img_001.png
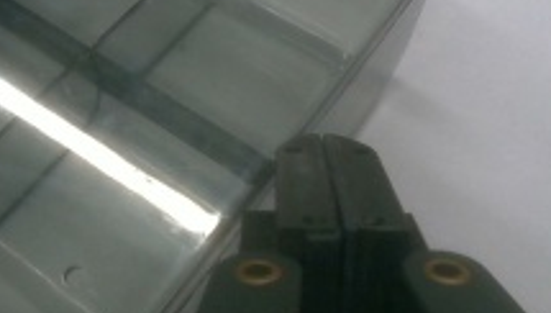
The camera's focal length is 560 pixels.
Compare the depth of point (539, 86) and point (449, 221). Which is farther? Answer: Point (539, 86).
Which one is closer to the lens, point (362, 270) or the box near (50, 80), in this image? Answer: Point (362, 270).
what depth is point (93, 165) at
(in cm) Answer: 15.1 centimeters.
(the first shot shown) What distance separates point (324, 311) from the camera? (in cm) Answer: 7.8 centimeters.
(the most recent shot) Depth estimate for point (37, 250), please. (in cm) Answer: 14.0 centimeters.
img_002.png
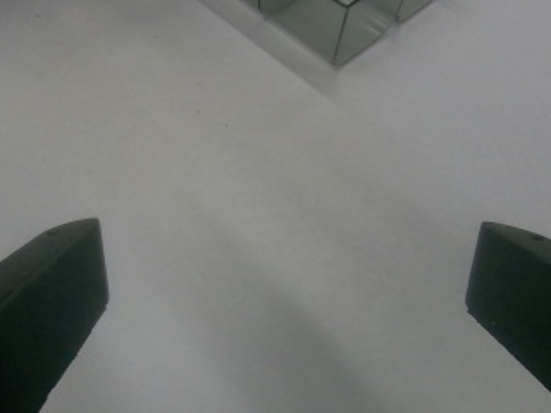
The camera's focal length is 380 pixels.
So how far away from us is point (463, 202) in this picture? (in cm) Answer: 19.2 centimeters.
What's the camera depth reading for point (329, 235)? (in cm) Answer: 17.8 centimeters.
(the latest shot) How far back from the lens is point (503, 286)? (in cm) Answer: 8.4 centimeters.
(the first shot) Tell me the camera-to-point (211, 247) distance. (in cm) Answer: 13.7 centimeters.
